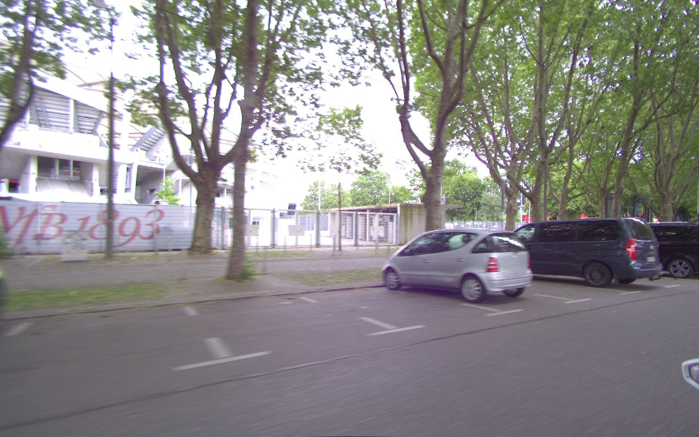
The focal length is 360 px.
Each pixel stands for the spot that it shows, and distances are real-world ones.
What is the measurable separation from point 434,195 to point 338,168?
8211 mm

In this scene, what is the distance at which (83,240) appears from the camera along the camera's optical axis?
13760 mm

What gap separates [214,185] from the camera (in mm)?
16808

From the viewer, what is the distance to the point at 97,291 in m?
8.46

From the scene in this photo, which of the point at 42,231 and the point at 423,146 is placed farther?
the point at 42,231

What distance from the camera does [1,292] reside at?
593cm

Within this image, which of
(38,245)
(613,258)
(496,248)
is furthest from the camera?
(38,245)

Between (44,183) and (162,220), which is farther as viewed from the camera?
(44,183)

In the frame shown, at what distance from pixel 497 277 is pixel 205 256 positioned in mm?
11890

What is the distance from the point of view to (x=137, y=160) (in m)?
66.8

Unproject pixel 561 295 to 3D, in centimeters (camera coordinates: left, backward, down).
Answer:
(-477, -815, 163)

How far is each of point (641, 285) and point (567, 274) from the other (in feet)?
9.31

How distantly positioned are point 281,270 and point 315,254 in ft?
17.1

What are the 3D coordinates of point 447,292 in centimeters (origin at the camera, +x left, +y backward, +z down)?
(-231, -864, 167)

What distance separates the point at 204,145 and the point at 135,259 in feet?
17.5

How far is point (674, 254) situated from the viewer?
1260cm

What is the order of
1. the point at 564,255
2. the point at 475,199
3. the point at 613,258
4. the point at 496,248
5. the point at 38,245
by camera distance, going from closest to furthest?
the point at 496,248 < the point at 613,258 < the point at 564,255 < the point at 38,245 < the point at 475,199

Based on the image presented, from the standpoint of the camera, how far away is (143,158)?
2671 inches

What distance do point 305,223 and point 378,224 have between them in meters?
6.10

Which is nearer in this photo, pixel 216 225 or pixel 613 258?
pixel 613 258

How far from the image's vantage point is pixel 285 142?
718 inches

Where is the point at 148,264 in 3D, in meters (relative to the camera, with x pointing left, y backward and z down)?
(7.30, -12.83, 1.50)

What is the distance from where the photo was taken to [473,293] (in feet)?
25.0
